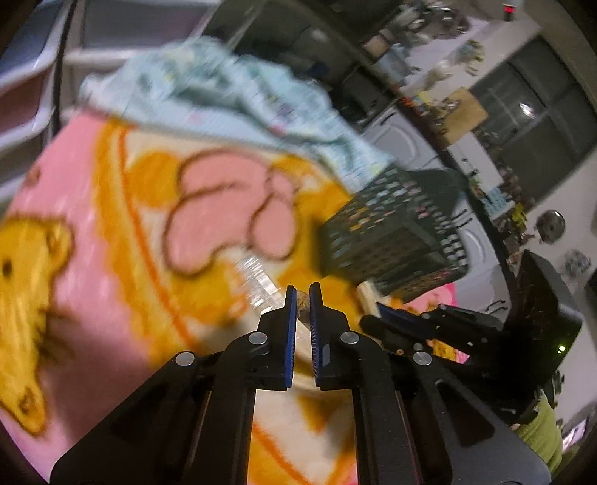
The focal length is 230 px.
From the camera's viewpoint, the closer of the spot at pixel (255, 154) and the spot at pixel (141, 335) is the spot at pixel (141, 335).
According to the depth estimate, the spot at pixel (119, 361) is 10 centimeters from the camera.
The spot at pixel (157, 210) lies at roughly 17 centimeters from the camera.
